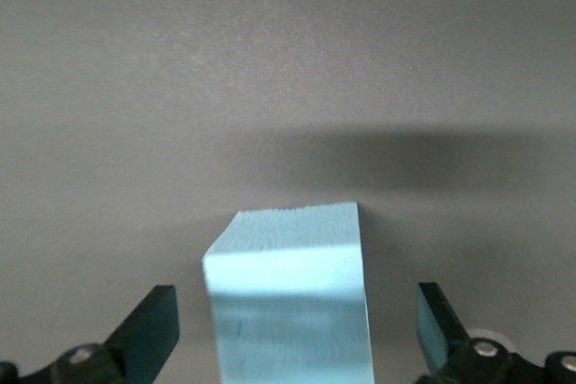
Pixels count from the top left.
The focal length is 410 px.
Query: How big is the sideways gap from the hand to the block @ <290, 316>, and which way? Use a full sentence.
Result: Compared with the fingertips, the block @ <290, 316> sits off to the side by 0.2 cm left.
